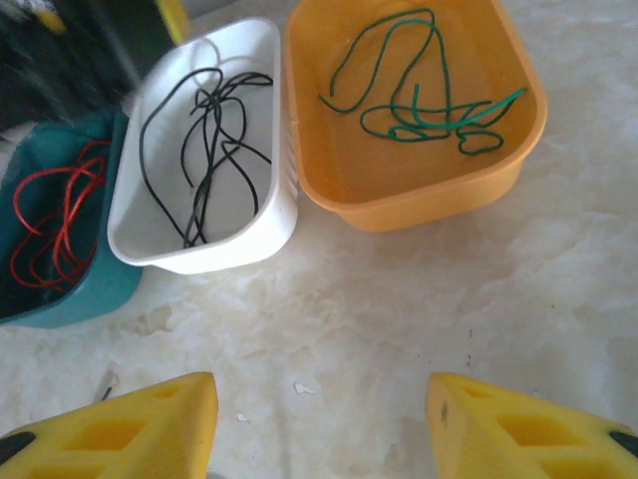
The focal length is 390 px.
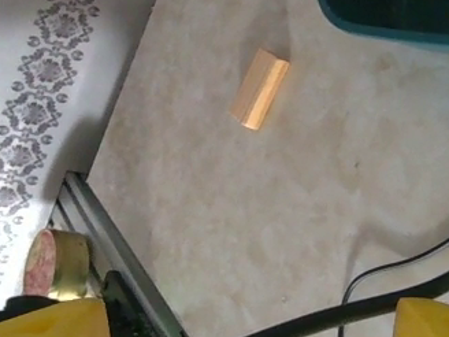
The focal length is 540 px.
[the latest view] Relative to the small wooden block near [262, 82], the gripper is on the left.
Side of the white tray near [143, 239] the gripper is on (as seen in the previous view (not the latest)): right
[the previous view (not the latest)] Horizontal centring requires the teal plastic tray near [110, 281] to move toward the right.
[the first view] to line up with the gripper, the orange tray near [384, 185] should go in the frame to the left.
